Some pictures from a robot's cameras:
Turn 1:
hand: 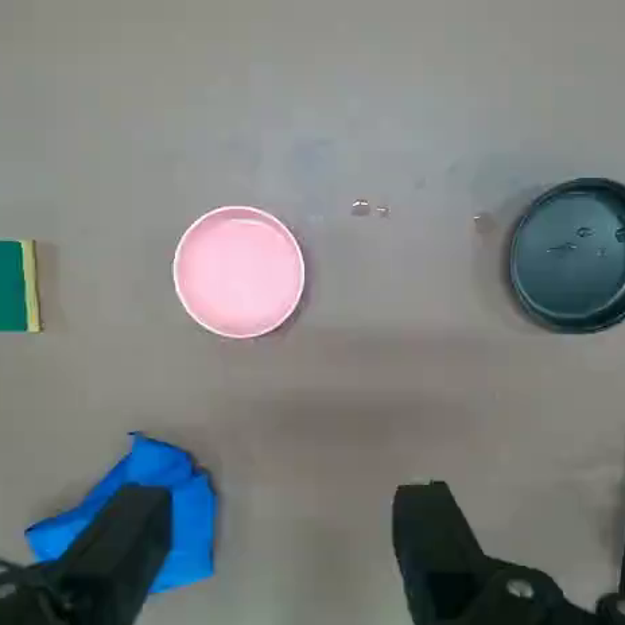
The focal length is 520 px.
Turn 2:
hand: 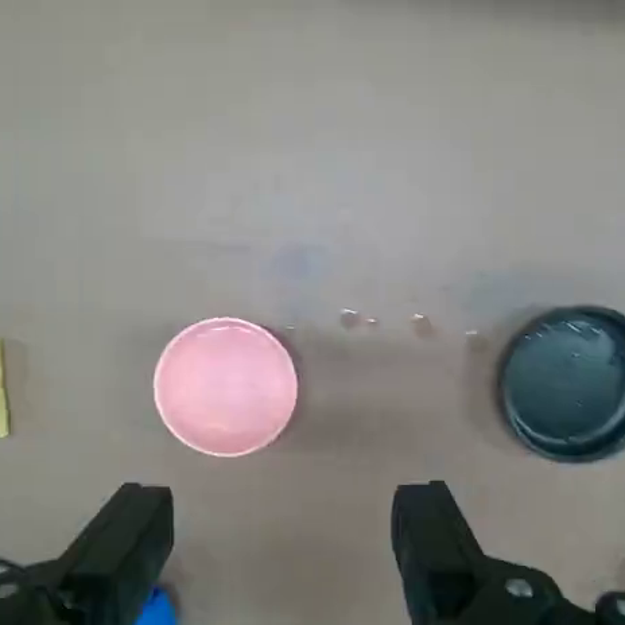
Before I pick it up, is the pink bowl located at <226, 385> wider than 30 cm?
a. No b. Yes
a.
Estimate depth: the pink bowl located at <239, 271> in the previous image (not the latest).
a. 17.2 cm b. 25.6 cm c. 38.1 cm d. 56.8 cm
d.
